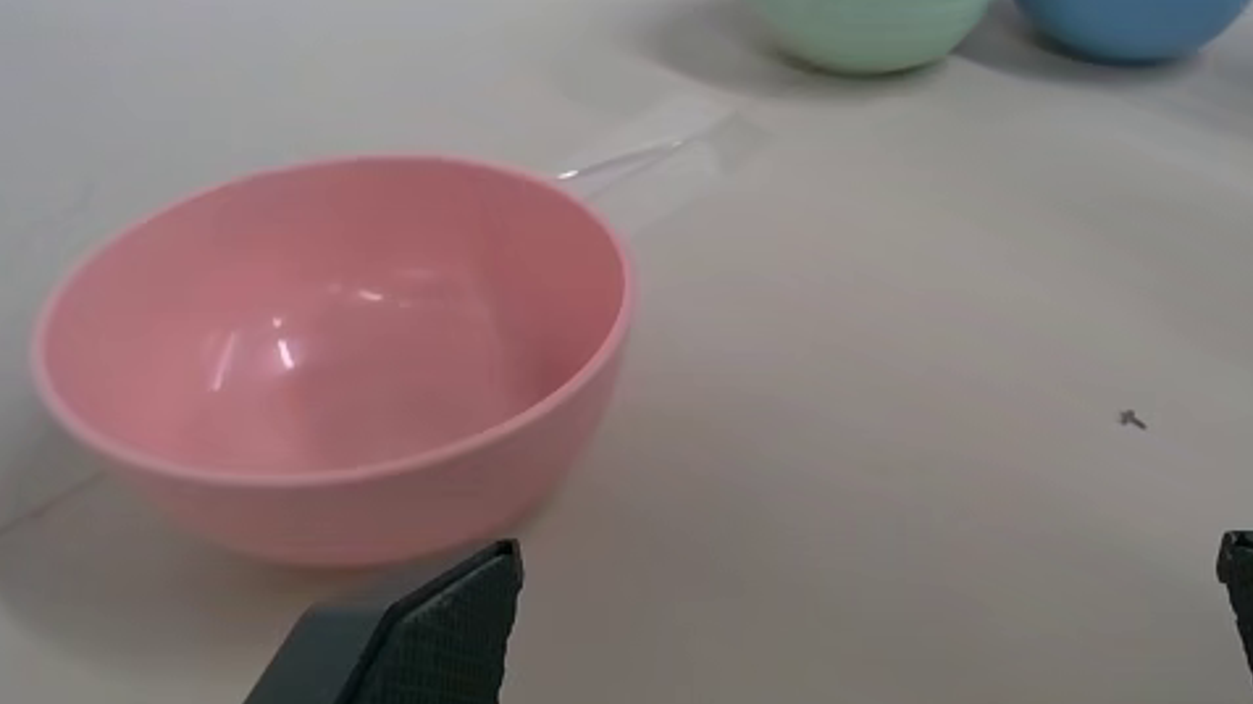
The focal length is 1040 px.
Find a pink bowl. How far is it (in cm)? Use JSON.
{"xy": [348, 363], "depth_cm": 29.5}
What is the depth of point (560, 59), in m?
0.47
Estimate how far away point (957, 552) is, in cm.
26.5
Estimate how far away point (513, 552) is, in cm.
9.9
